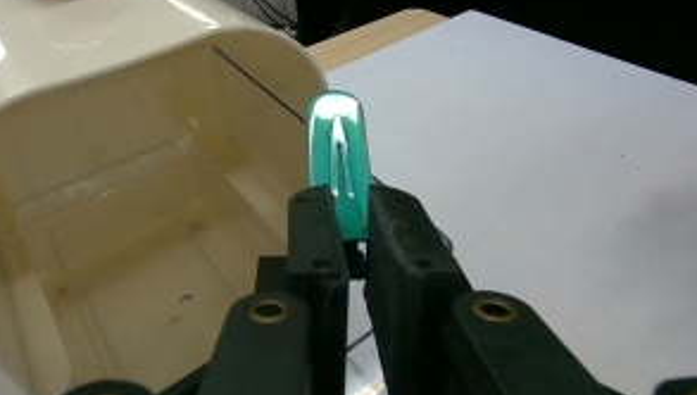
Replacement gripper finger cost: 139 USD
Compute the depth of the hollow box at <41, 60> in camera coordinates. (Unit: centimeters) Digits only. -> 12
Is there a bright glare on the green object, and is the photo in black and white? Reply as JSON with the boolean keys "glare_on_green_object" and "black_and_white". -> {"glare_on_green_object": true, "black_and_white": false}
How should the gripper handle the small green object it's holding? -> Keep a gentle but steady grip so the smooth object doesn't slip or get crushed.
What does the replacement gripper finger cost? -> 139 USD
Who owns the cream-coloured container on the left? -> Can't tell from the photo.
